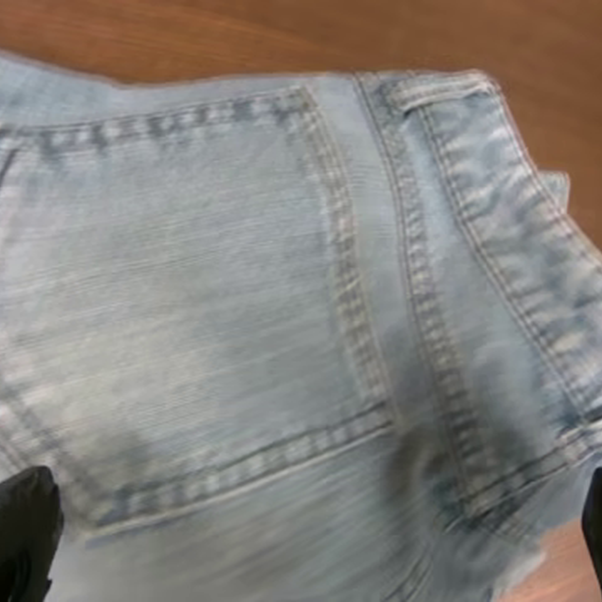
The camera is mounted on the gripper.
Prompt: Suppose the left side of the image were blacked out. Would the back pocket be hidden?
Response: Yes.

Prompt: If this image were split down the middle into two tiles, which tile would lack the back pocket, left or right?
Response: Right.

